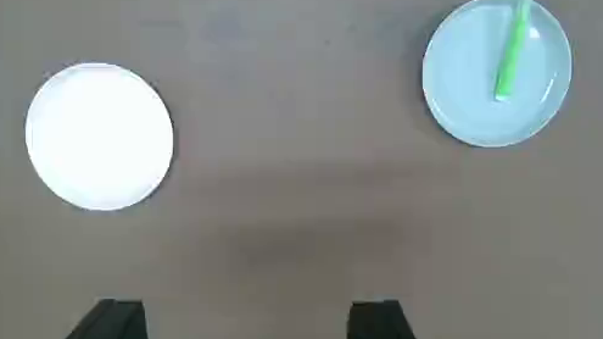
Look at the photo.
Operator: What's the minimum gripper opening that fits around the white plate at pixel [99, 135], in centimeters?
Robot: 18.6 cm
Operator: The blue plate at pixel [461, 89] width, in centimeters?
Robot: 18.6 cm
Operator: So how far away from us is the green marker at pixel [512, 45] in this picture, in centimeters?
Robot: 57.2 cm
